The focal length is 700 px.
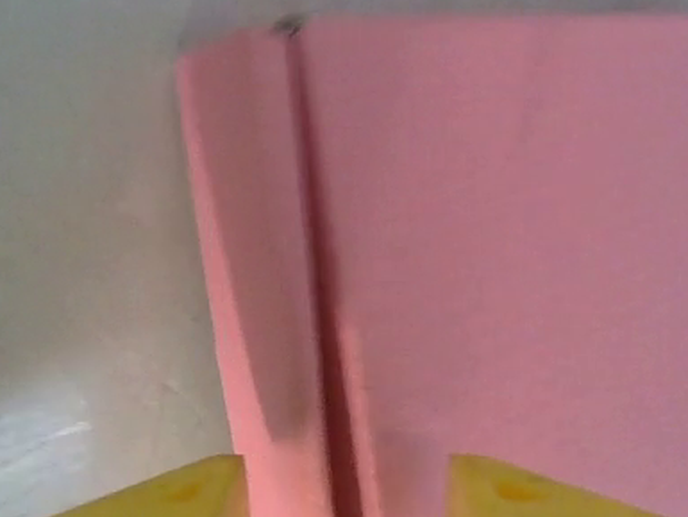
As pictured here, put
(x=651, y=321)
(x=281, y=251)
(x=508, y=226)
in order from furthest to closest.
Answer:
(x=651, y=321), (x=508, y=226), (x=281, y=251)

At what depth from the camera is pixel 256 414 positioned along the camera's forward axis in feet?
0.35

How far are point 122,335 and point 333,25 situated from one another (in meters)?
0.06

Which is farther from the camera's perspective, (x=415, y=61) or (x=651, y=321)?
(x=651, y=321)

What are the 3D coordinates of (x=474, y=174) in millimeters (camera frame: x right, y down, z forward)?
(21, -14, 115)

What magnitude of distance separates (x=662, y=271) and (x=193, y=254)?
9.5 cm

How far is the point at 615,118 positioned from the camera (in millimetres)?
138

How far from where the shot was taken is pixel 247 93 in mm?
94

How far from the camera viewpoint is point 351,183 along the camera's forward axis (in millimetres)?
100

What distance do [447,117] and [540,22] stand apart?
3.1 cm

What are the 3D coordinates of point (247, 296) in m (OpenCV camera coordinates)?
(-0.014, 0.005, 0.102)

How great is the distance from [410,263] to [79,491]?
0.215ft

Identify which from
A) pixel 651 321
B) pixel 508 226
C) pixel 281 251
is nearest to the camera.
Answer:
pixel 281 251

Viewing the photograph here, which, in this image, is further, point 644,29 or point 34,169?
point 644,29

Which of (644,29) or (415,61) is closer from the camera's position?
(415,61)

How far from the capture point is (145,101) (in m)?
0.10

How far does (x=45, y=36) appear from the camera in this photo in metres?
0.09

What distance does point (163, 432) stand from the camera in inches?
4.84

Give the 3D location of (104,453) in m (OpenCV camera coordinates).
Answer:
(-0.040, 0.032, 0.117)

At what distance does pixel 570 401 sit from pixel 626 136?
54 millimetres

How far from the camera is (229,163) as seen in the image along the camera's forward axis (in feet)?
0.33

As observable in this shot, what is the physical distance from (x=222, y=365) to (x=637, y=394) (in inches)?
3.14

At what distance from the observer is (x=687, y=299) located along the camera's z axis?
0.489 ft
